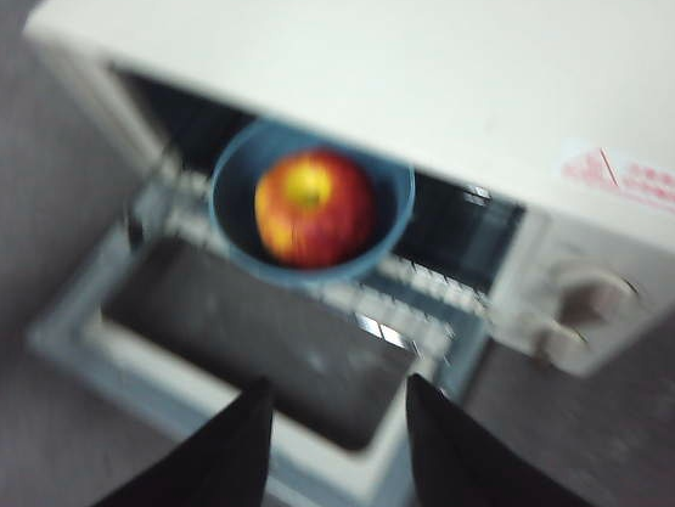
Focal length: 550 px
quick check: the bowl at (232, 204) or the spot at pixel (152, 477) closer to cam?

The spot at pixel (152, 477).

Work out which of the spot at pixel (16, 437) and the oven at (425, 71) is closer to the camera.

The oven at (425, 71).

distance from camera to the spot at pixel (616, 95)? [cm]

23.6 centimetres.

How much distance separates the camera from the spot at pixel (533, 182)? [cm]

22.2 centimetres.

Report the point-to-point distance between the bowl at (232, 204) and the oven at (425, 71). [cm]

14.1 centimetres.

